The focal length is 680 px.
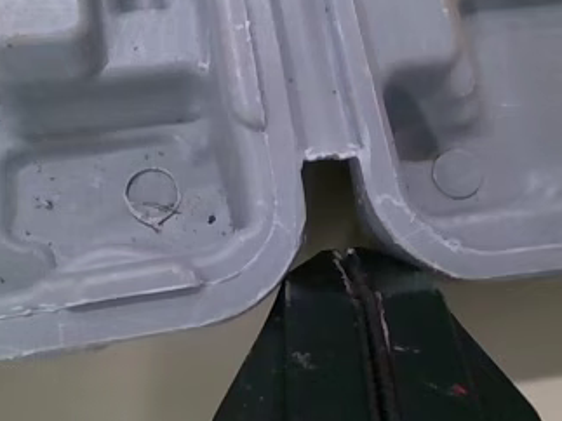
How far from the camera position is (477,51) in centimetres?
11.1

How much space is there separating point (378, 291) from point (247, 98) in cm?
3.1

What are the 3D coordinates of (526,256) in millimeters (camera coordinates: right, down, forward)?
(32, 6, 87)

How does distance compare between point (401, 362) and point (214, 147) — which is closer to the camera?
point (401, 362)

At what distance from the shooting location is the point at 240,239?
82mm

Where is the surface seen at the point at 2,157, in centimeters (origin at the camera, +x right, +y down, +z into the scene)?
(-4.3, -0.8, 10.3)

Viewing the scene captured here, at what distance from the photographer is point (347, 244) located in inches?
3.79

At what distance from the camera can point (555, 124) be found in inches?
4.35

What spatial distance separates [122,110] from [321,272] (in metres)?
0.042

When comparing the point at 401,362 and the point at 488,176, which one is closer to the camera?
the point at 401,362

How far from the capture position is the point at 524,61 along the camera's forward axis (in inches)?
4.46

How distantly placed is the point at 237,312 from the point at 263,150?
21mm

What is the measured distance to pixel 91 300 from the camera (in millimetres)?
83

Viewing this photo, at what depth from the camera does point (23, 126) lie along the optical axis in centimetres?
10.3

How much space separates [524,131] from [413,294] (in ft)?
0.155

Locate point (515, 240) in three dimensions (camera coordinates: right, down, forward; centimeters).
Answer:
(3.1, 0.4, 9.0)

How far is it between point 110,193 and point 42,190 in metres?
0.011

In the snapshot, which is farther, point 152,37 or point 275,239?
point 152,37

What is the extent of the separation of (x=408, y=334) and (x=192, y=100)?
5.3cm

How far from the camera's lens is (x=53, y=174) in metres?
0.103

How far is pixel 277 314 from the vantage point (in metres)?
0.079
